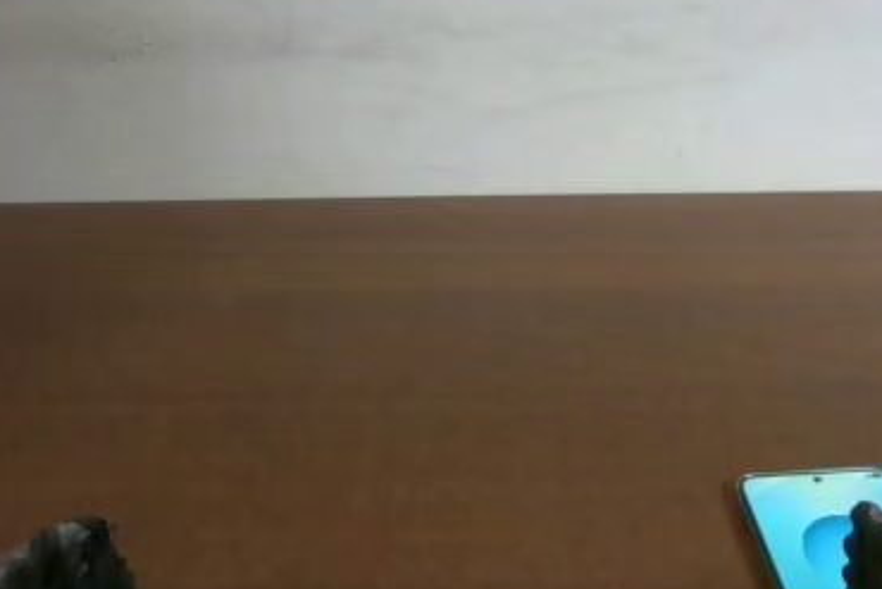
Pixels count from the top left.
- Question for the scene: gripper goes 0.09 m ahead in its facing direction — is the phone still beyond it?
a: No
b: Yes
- b: Yes
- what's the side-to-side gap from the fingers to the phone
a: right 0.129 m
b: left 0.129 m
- a: right 0.129 m
